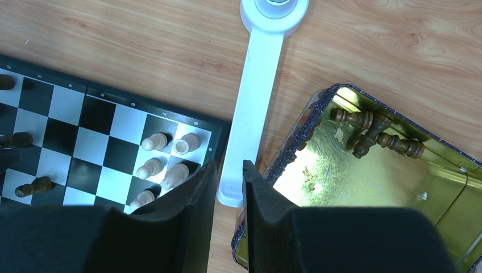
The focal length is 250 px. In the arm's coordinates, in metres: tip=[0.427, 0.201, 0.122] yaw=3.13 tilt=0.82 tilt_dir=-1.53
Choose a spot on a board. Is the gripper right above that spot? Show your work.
Board: at (87, 120)
Going straight down, the gripper lands at: (237, 152)
Gap right in the image ~ -0.146 m
Gap up in the image ~ 0.029 m
Image right, in the arm's axes = (cos(yaw), sin(yaw)) = (cos(3.13), sin(3.13)) = (-1.000, 0.012)
Image up, in the arm's axes = (-sin(yaw), cos(yaw)) = (-0.012, -1.000)
Move = gap right * image right + gap up * image up = -0.146 * (-1.000, 0.012) + 0.029 * (-0.012, -1.000) = (0.146, -0.031) m
New position = tip + move = (0.427, 0.201) + (0.146, -0.031) = (0.573, 0.170) m
Length of the move = sqrt(0.146**2 + (-0.031)**2) = 0.149 m
Lined up (within 0.02 m)? 0.149 >= 0.02, so no
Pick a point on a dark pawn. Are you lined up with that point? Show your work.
Dark pawn: at (42, 185)
Going straight down, the gripper lands at: (237, 152)
Gap right in the image ~ -0.191 m
Gap up in the image ~ -0.033 m
Image right, in the arm's axes = (cos(yaw), sin(yaw)) = (cos(3.13), sin(3.13)) = (-1.000, 0.012)
Image up, in the arm's axes = (-sin(yaw), cos(yaw)) = (-0.012, -1.000)
Move = gap right * image right + gap up * image up = -0.191 * (-1.000, 0.012) + (-0.033) * (-0.012, -1.000) = (0.191, 0.031) m
New position = tip + move = (0.427, 0.201) + (0.191, 0.031) = (0.618, 0.232) m
Length of the move = sqrt(0.191**2 + 0.031**2) = 0.193 m
Lined up (within 0.02 m)? 0.193 >= 0.02, so no
